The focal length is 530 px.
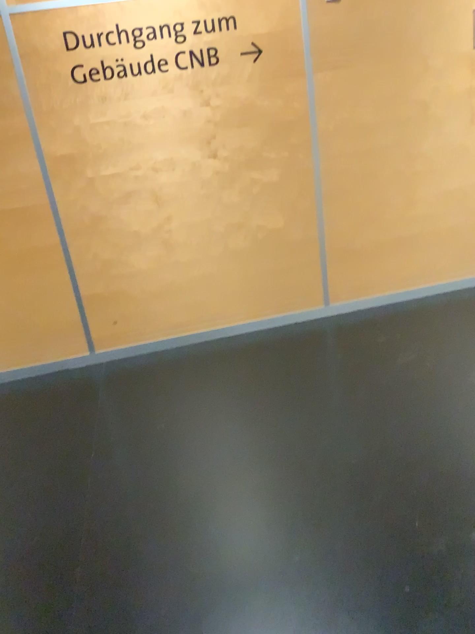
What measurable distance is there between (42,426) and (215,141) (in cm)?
191

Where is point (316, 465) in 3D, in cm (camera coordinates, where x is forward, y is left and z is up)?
(217, -33, -64)

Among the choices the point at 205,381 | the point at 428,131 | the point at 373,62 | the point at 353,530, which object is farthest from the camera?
the point at 428,131

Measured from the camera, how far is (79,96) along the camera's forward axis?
117 inches

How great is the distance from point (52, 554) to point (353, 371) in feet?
5.58

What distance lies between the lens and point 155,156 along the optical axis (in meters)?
3.16

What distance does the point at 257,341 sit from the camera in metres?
3.41

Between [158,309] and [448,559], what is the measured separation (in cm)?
231

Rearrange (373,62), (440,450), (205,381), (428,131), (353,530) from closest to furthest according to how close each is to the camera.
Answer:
1. (353,530)
2. (440,450)
3. (205,381)
4. (373,62)
5. (428,131)

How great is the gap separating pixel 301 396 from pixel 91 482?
109cm

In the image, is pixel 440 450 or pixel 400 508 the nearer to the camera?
pixel 400 508

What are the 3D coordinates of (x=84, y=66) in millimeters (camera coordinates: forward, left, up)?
(2922, 845, 1348)

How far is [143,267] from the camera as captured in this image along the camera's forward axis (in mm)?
3375

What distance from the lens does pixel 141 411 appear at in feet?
9.09

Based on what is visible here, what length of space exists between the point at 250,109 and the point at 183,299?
1262 mm

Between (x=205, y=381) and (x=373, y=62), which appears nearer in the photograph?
(x=205, y=381)

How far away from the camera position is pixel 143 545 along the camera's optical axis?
74.7 inches

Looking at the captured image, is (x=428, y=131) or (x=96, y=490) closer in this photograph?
(x=96, y=490)

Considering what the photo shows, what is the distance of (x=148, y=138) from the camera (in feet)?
10.2

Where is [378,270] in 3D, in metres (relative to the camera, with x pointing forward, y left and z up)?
(3.68, -0.99, 0.28)

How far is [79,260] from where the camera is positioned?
3.29 m

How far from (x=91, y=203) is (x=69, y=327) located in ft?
2.67

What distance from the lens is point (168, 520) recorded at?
200 centimetres
